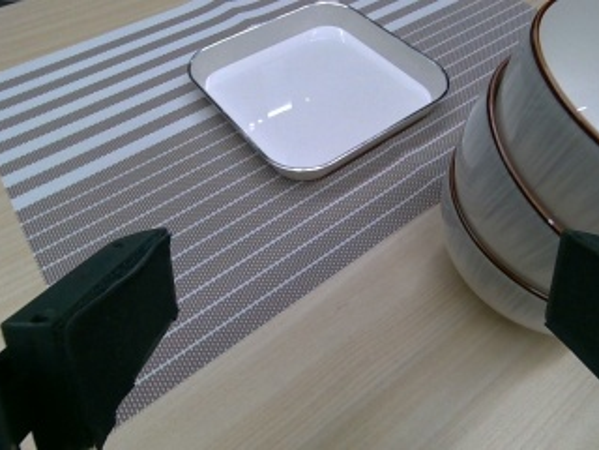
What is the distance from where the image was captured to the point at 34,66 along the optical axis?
1.123ft

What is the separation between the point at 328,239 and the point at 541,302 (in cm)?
11.8

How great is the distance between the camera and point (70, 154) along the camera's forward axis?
0.934 ft

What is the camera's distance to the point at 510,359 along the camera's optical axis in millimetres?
196

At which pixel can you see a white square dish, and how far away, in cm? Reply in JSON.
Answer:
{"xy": [319, 85], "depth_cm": 31.2}

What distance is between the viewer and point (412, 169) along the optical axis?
264 millimetres

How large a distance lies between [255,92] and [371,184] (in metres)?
0.120

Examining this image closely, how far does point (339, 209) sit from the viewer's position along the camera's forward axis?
0.250m

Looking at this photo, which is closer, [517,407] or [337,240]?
[517,407]

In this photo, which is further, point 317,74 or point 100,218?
point 317,74

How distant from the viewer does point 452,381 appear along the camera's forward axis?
19.2 centimetres

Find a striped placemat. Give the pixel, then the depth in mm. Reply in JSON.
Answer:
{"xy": [161, 169], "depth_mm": 274}

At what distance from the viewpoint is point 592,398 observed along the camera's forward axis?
18.4 centimetres

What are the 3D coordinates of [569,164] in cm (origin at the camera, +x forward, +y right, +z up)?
(11.2, 7.8, 1.8)

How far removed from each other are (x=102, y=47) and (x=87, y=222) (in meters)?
0.183

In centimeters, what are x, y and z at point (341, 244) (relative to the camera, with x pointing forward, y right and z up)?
(23.6, 2.5, -1.1)

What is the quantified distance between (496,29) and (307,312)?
0.308 meters

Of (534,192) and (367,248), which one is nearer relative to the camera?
(534,192)

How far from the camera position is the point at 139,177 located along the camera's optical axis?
10.65 inches
